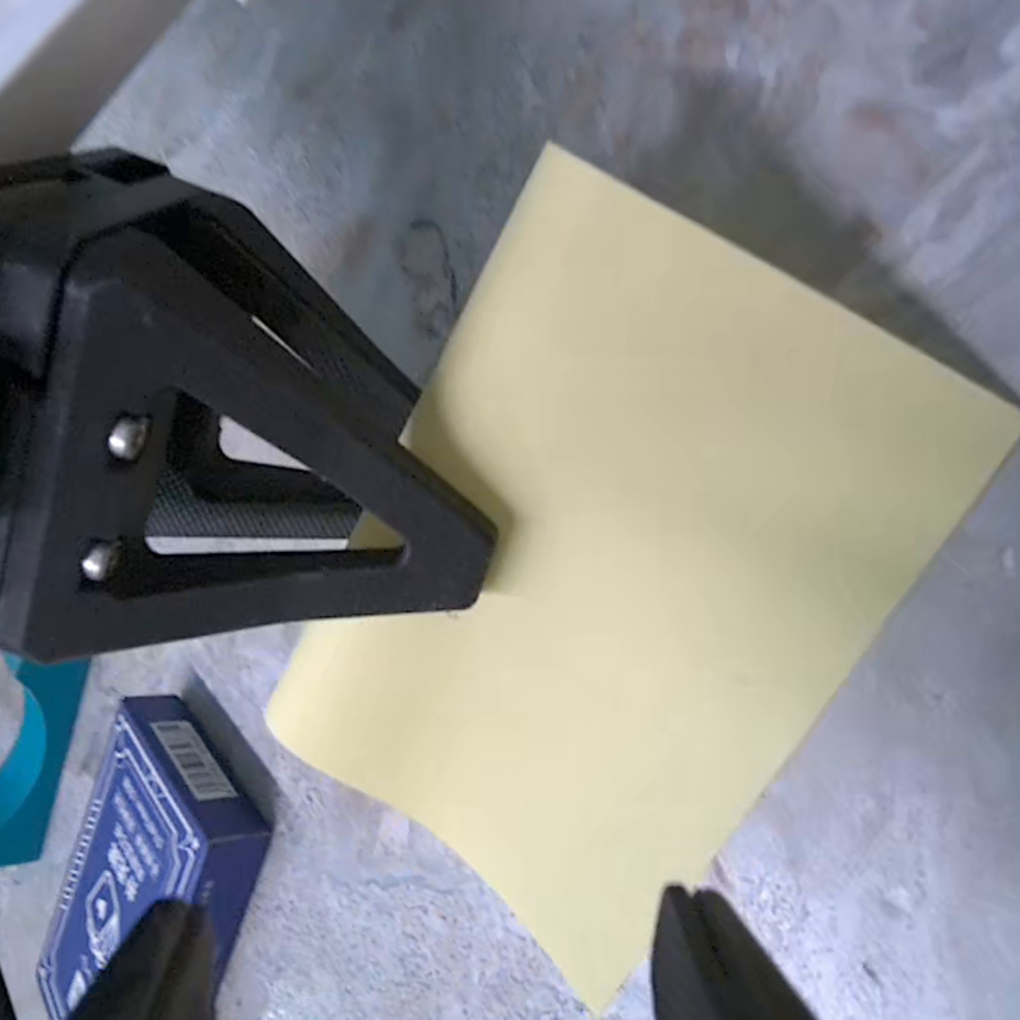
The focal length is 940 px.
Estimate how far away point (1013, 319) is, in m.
0.131
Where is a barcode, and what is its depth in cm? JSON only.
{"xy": [180, 739], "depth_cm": 25.9}
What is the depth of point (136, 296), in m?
0.148
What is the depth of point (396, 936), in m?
0.200
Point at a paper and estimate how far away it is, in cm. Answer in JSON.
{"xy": [720, 460], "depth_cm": 15.3}
